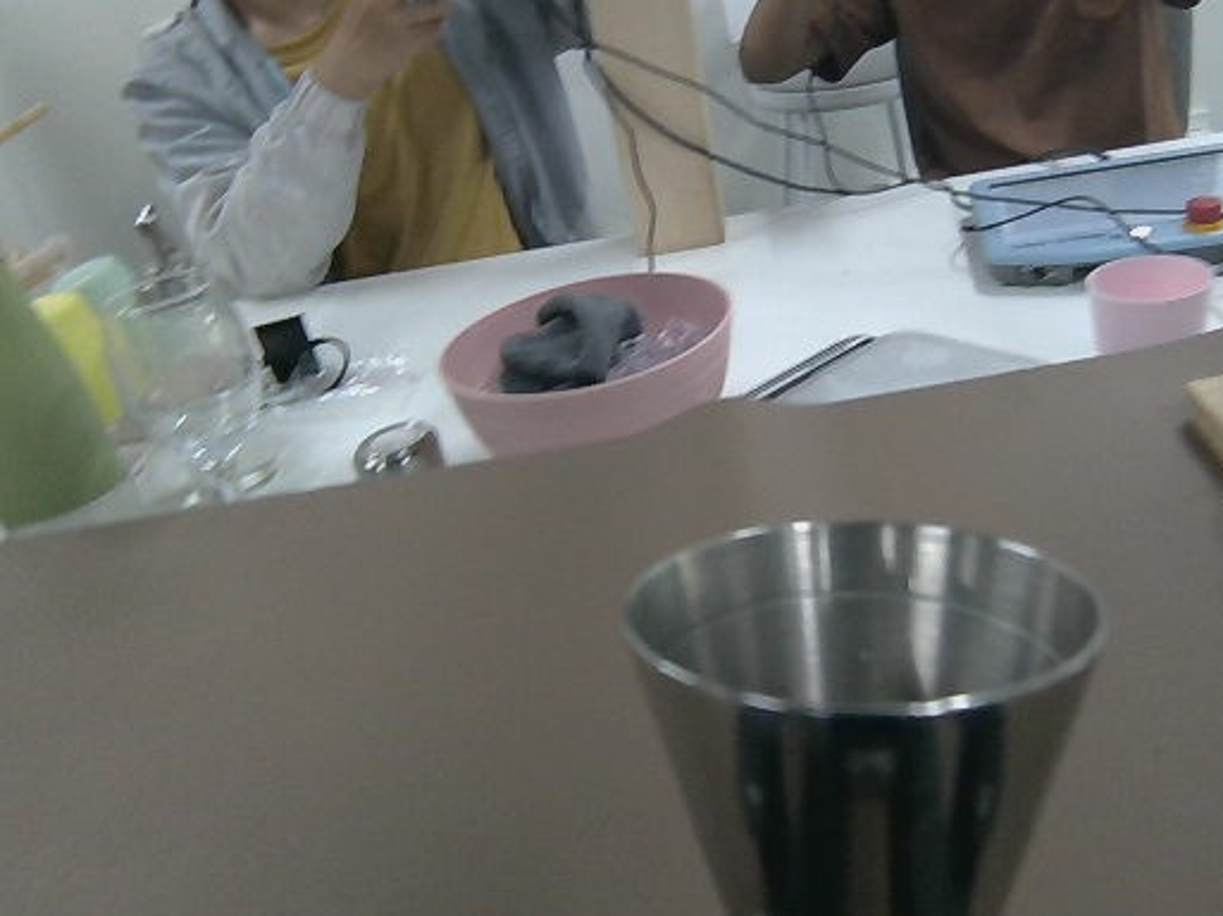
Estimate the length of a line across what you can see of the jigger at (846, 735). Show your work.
Actual size ≈ 6.7 cm
Opposite edges: (661, 735), (1064, 735)
Apparent size = 1064 - 661 = 403 px
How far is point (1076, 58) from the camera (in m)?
1.471
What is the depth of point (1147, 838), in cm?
30.8
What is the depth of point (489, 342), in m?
0.768
